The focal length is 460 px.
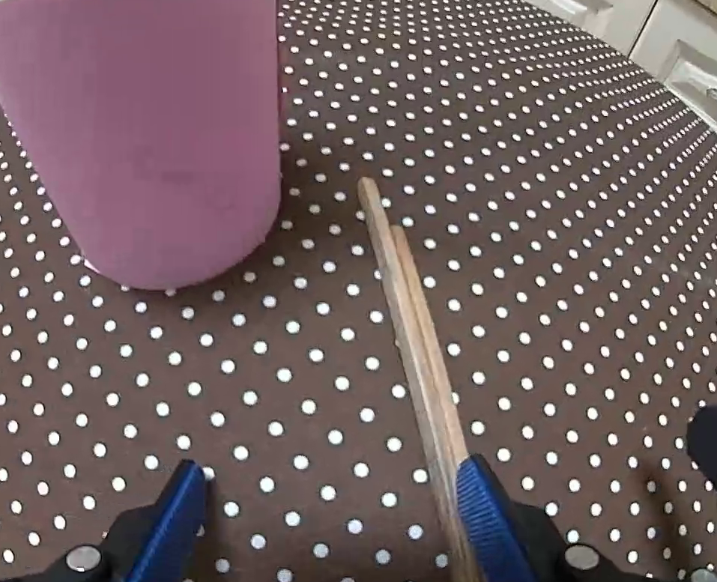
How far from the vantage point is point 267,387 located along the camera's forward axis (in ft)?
0.42

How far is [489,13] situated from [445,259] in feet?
0.80

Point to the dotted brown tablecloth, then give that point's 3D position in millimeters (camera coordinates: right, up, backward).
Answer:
(550, 221), at (79, 30, -177)

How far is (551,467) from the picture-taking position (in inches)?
4.95

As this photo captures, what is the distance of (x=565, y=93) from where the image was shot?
235 millimetres

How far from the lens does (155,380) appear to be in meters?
0.12

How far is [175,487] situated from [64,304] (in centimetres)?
8.1

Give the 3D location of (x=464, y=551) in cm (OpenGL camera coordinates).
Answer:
(3.0, -6.9, -10.7)

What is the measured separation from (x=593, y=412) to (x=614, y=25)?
608 mm

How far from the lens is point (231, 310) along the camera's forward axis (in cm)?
14.0

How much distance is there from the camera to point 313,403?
12.8 centimetres

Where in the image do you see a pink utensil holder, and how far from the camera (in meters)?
[146,132], 0.088 meters

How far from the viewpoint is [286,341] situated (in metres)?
0.14

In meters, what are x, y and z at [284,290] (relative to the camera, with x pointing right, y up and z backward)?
(-0.023, 0.000, -0.146)

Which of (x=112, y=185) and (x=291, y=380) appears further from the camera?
(x=291, y=380)

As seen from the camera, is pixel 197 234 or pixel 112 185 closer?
pixel 112 185

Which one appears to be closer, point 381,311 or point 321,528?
point 321,528

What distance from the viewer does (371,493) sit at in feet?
0.38

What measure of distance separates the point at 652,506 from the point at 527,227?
115 millimetres
